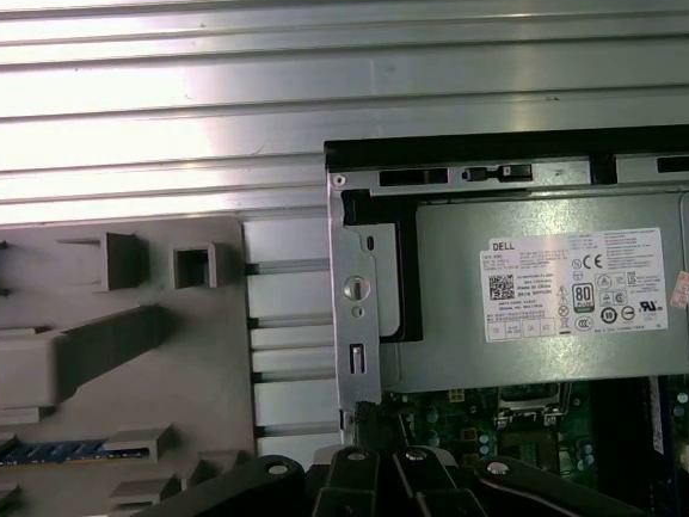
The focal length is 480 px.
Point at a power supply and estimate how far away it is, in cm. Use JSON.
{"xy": [553, 290], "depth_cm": 19.5}
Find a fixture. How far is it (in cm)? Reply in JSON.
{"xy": [148, 398], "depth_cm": 34.0}
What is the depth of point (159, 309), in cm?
34.3
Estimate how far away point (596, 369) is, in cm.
19.5
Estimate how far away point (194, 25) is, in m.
0.356
